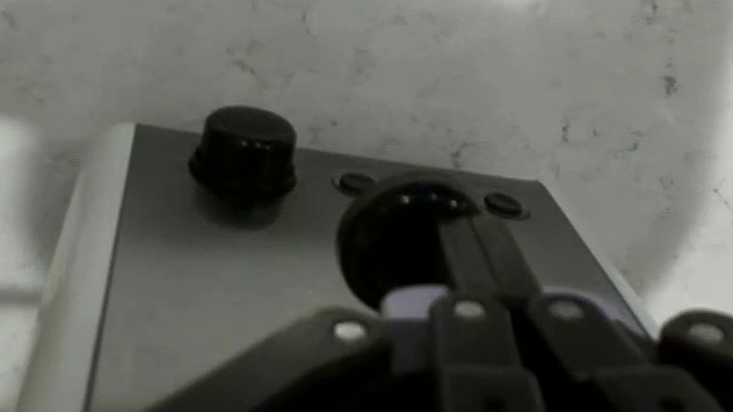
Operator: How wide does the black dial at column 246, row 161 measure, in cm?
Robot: approx. 3.0 cm
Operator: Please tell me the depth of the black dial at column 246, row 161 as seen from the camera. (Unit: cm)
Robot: approx. 22.6 cm
